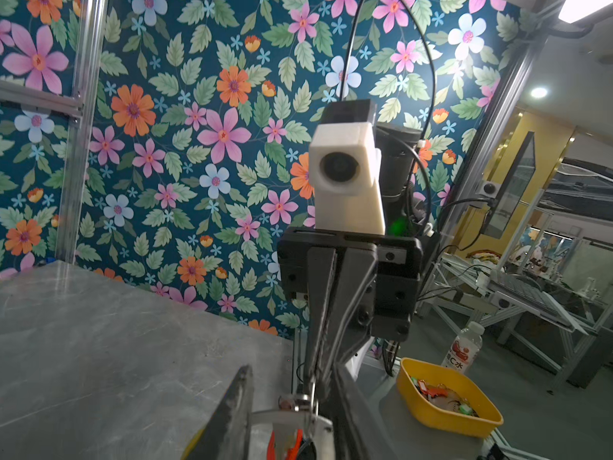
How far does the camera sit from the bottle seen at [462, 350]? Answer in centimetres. approximately 82.1 cm
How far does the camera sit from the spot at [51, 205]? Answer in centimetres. approximately 66.3 cm
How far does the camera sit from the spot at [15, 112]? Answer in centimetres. approximately 51.7 cm
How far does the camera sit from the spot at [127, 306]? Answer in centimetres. approximately 62.8 cm
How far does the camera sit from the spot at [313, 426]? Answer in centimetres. approximately 8.3 cm
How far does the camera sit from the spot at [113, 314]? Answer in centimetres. approximately 58.8 cm
